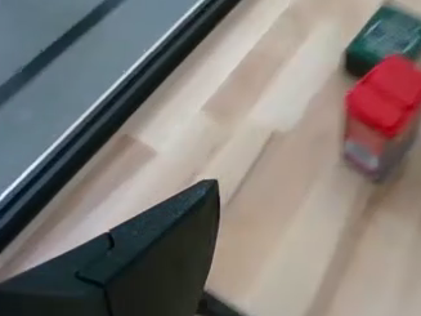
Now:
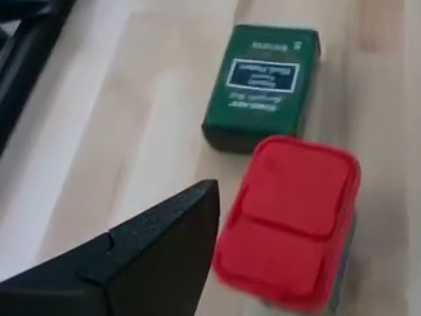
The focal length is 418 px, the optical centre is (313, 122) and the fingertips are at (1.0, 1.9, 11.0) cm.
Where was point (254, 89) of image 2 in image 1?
[382, 42]
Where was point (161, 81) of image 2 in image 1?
[321, 23]
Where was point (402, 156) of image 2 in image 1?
out of view
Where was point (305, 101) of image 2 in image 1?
[412, 58]
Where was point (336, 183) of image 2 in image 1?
out of view
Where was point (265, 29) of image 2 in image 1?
[400, 13]
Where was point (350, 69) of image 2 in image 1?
out of view
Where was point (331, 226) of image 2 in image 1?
[413, 101]
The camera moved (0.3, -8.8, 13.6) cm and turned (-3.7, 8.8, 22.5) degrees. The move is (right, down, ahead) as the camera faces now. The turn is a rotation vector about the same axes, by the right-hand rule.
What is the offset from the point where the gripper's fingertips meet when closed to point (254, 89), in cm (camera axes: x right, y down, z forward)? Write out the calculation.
Match in image 1: (382, 42)
Lens distortion: small
Corrected for the turn = (382, 42) rotated by (3.7, -8.8, -22.5) degrees = (278, 7)
Shift in y = 7 - 89 = -82 px
Pixels from centre = 7 - 122 = -115 px
Depth = (focal length × move down - pixels from centre × move ahead) / shift = (418 × (-8.8) - (-115) × 13.6) / (-82) = (-3678.4 - (-1564)) / (-82) = -2114.4 / (-82) = 25.8 cm
Right of the camera = (x - centre x) × depth / focal length = (254 - 313) × 25.8 / 418 = -3.6 cm
Down from the camera = (y - centre y) × depth / focal length = (89 - 122) × 25.8 / 418 = -2.0 cm
Offset = (right, down, depth) - fingertips = (-3.6, -2.0, 25.8) - (1.0, 1.9, 11.0) = (-4.6, -3.9, 14.8) cm
Would closing now pinch that exact spot? no
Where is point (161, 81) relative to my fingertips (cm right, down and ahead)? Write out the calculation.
Match in image 1: (321, 23)
Lens distortion: small
Corrected for the turn = (321, 23) rotated by (3.7, -8.8, -22.5) degrees = (212, 10)
Shift in y = 10 - 81 = -71 px
Pixels from centre = 10 - 122 = -112 px
Depth = (focal length × move down - pixels from centre × move ahead) / shift = (418 × (-8.8) - (-112) × 13.6) / (-71) = (-3678.4 - (-1523.2)) / (-71) = -2155.2 / (-71) = 30.4 cm
Right of the camera = (x - centre x) × depth / focal length = (161 - 313) × 30.4 / 418 = -11.1 cm
Down from the camera = (y - centre y) × depth / focal length = (81 - 122) × 30.4 / 418 = -3.0 cm
Offset = (right, down, depth) - fingertips = (-11.1, -3.0, 30.4) - (1.0, 1.9, 11.0) = (-12.1, -4.9, 19.4) cm
Would closing now pinch that exact spot? no
